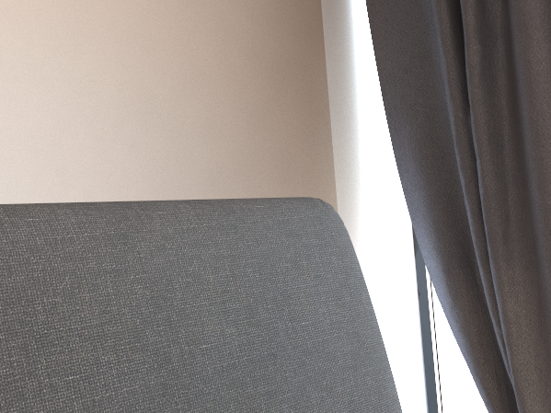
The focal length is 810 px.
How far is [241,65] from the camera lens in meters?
2.38

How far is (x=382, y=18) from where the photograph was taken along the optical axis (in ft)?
9.53

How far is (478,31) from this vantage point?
2.59m

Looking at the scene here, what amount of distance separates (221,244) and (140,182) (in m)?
1.51

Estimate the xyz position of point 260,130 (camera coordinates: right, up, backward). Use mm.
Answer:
(-44, 230, -2428)

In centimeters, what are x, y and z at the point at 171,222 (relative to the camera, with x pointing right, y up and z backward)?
(-7, -1, -56)

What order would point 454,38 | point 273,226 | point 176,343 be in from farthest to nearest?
point 454,38 > point 273,226 > point 176,343

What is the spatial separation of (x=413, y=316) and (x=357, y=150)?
675mm

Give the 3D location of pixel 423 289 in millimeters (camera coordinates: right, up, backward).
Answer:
(556, -310, -3038)

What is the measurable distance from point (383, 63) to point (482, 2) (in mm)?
439

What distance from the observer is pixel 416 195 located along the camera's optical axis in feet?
9.39

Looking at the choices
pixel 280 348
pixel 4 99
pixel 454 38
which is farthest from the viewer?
pixel 454 38

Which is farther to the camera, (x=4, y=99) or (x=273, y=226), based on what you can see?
(x=4, y=99)

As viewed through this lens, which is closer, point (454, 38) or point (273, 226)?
point (273, 226)

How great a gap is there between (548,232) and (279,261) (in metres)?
1.93

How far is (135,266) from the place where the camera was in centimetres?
52

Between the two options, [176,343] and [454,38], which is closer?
[176,343]

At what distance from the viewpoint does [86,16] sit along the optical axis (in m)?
1.96

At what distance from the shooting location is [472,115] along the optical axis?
8.48 ft

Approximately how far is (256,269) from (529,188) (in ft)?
6.63

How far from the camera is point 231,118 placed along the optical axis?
233 centimetres

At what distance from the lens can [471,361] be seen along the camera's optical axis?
2.73 m

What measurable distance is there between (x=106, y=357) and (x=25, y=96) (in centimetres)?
145
